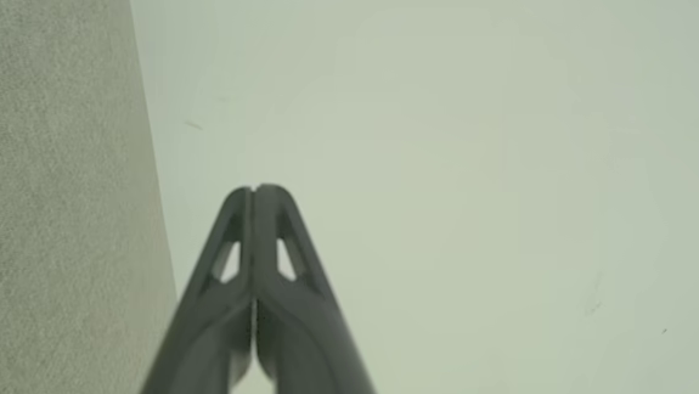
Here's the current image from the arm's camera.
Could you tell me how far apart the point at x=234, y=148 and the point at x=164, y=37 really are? 130 millimeters
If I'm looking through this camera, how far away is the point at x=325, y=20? 543 millimeters
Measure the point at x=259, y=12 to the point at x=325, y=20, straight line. 61 millimeters
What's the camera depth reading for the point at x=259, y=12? 541 millimeters
